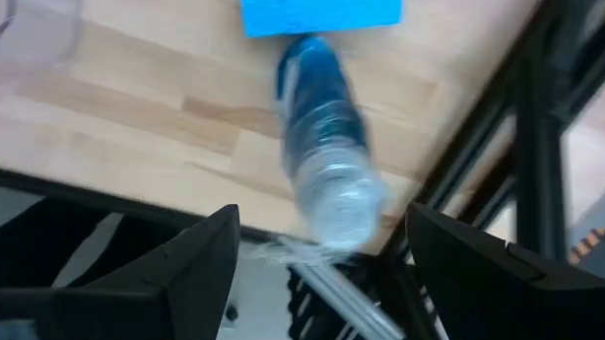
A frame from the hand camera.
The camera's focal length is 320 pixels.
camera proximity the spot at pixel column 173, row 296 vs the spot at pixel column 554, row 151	The spot at pixel column 173, row 296
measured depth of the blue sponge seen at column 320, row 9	204 mm
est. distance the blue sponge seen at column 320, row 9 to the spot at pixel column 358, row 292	230 mm
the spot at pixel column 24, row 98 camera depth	234 mm
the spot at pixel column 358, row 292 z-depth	285 mm
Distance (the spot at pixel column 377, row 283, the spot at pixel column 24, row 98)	336 mm
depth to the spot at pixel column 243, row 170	279 mm
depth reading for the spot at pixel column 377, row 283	316 mm
